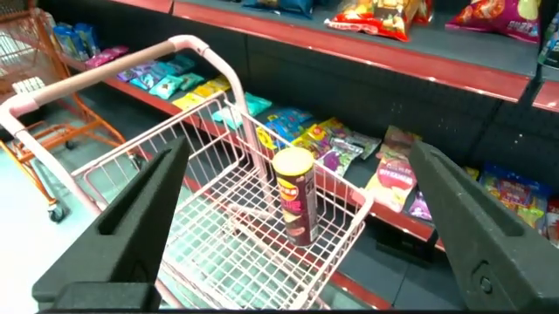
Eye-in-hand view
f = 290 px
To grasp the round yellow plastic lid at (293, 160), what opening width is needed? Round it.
7 centimetres

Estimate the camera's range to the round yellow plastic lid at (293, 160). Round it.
48 centimetres

